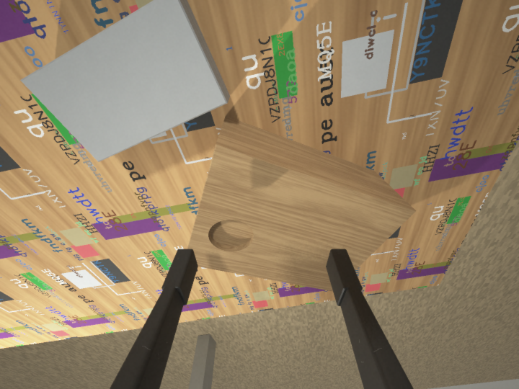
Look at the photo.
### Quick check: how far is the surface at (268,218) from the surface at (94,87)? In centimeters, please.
around 13.3 cm

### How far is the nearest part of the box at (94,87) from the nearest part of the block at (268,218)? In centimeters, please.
around 1.1 cm

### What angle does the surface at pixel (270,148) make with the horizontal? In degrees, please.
around 90 deg

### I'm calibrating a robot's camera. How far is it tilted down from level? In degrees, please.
around 55 deg

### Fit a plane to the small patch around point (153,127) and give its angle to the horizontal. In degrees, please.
around 0 deg

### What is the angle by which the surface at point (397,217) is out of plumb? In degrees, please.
around 90 deg

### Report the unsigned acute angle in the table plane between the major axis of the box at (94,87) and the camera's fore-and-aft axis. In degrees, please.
around 72 deg

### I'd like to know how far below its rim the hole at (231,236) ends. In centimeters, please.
around 0.5 cm

